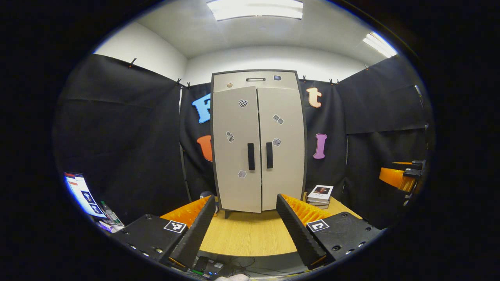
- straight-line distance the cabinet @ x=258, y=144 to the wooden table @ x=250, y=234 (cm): 57.0
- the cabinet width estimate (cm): 47.3
